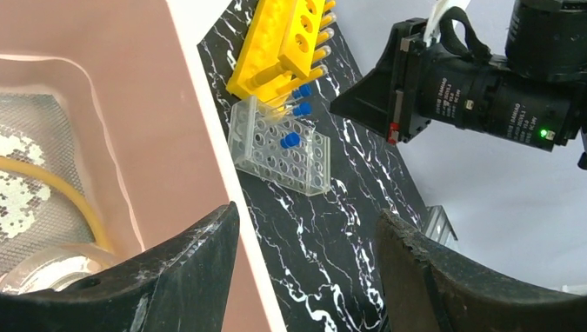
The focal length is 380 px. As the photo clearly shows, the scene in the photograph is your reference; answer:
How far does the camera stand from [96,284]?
7.6 cm

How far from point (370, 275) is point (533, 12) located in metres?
0.417

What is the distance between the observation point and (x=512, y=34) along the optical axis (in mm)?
240

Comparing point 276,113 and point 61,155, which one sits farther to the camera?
point 276,113

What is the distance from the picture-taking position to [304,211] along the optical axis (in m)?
0.478

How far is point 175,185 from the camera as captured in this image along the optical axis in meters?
0.241

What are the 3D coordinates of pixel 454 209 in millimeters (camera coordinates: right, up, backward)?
(335, -91, -764)

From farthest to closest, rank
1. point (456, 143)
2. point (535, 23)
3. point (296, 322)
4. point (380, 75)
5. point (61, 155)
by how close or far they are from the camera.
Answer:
point (456, 143) > point (296, 322) > point (380, 75) > point (61, 155) > point (535, 23)

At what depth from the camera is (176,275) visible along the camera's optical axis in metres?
0.086

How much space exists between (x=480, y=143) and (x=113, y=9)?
633 millimetres

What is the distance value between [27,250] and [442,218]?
2.391 ft

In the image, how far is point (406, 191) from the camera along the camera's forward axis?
700 millimetres

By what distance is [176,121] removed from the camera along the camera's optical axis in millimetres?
229

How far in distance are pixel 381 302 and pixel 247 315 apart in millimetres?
383

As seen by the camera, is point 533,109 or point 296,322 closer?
point 533,109

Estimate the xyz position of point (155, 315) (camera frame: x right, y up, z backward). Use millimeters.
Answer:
(-27, -30, -75)

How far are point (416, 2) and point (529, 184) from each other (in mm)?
383

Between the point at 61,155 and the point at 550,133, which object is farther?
the point at 61,155

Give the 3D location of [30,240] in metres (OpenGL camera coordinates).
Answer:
(-0.171, -0.048, -0.250)

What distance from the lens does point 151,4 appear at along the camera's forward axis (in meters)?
0.219

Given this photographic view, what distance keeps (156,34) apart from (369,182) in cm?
44.7

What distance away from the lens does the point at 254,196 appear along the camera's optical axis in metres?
0.423

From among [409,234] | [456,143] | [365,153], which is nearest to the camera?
[409,234]
